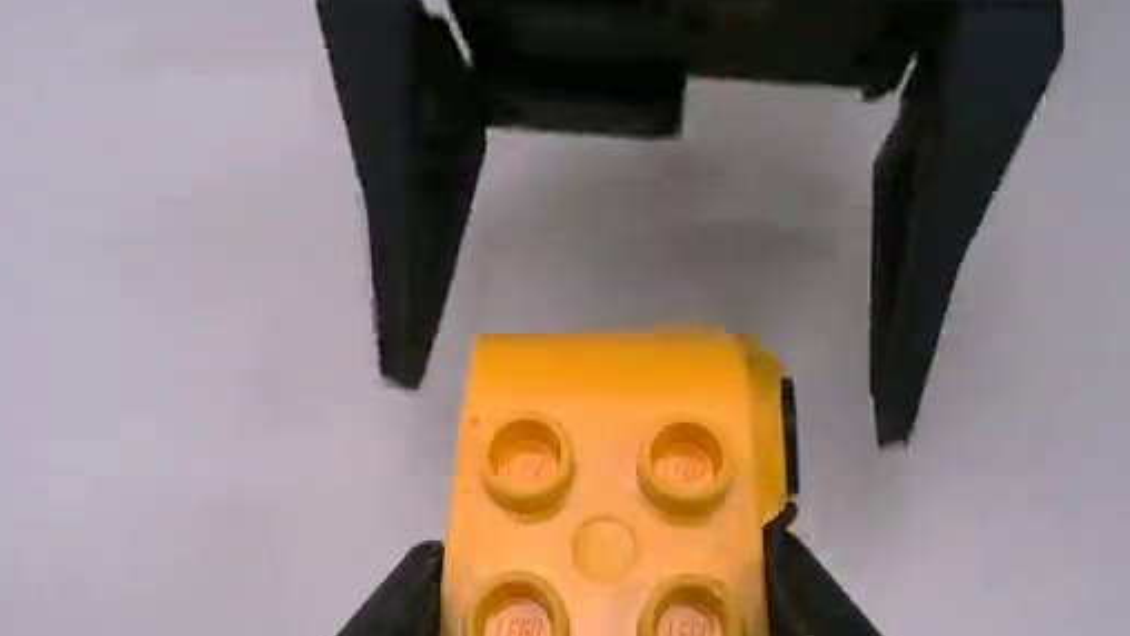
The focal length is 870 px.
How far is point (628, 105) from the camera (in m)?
0.204
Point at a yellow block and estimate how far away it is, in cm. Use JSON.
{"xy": [619, 472], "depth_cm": 9.0}
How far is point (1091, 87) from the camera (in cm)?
26.4
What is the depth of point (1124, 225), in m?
0.232
